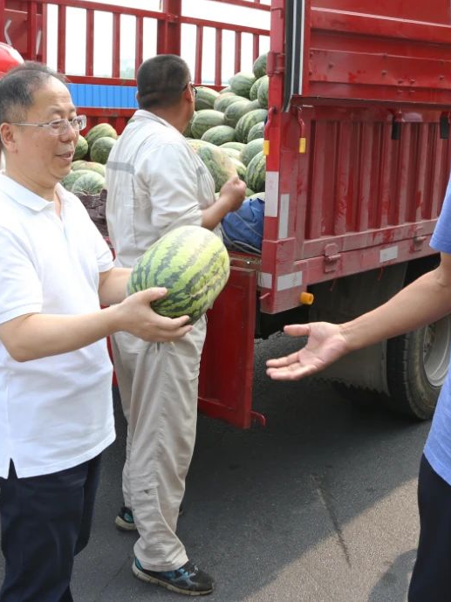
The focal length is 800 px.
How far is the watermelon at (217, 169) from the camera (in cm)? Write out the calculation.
Edges: (195, 143), (220, 192)
Actual size: about 32.5 cm
Size in the image = sqrt((220 - 195)^2 + (192 - 143)^2) = 55 px
Depth = focal length * actual size / size in the image = 800 * 32.5 / 55 = 472.7 cm
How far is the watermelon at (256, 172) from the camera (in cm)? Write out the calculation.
Edges: (256, 154), (256, 192)
Actual size: about 24.5 cm
Size in the image = 192 - 154 = 38 px
Depth = focal length * actual size / size in the image = 800 * 24.5 / 38 = 515.8 cm
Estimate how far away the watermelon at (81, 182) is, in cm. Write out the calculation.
Edges: (62, 181), (105, 183)
Actual size: about 28.9 cm
Size in the image = sqrt((105 - 62)^2 + (183 - 181)^2) = 43 px
Depth = focal length * actual size / size in the image = 800 * 28.9 / 43 = 537.7 cm
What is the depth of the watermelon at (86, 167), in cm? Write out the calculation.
Edges: (71, 165), (105, 169)
Actual size: about 24.6 cm
Size in the image = sqrt((105 - 71)^2 + (169 - 165)^2) = 34 px
Depth = focal length * actual size / size in the image = 800 * 24.6 / 34 = 578.8 cm
